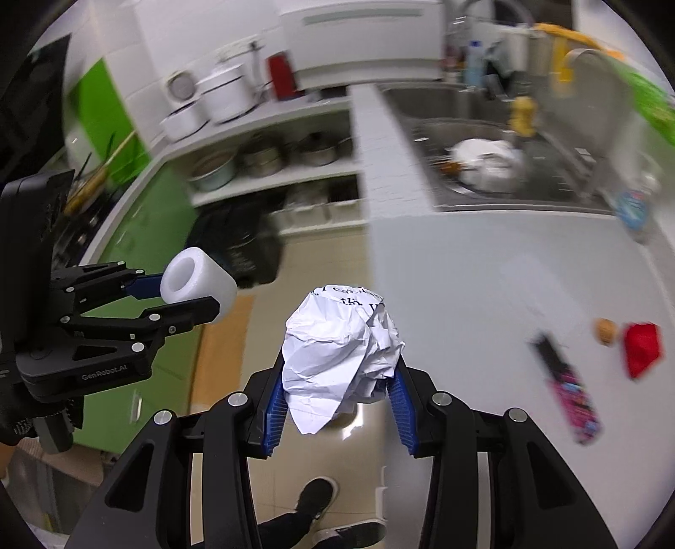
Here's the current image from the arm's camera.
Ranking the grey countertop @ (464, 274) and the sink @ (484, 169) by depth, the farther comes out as the sink.
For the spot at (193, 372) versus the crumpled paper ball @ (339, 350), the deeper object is the spot at (193, 372).
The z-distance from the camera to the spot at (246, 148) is 1159 millimeters.
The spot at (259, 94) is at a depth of 960 millimeters.
